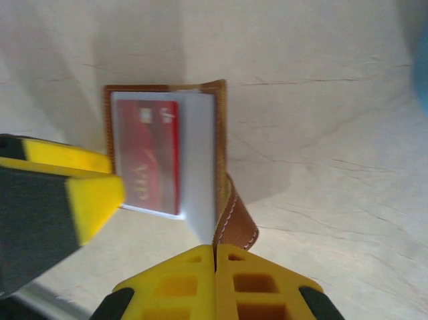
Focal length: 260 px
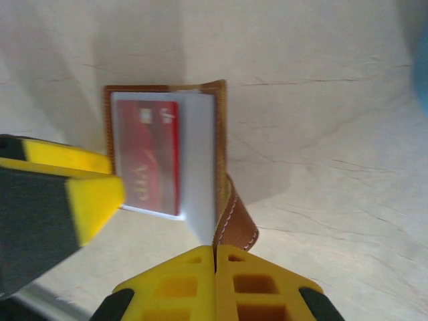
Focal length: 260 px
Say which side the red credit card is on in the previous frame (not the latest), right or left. left
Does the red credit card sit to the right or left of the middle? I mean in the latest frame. left
